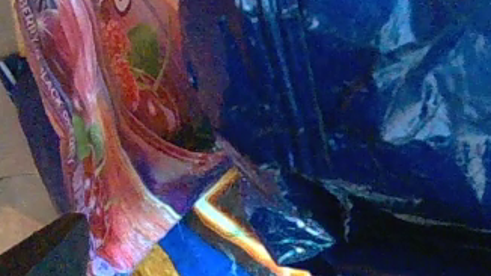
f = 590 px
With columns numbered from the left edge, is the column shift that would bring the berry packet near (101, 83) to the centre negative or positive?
Positive.
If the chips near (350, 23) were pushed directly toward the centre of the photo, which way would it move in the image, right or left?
Left.
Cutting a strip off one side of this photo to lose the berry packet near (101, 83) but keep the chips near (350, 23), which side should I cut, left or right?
Left.
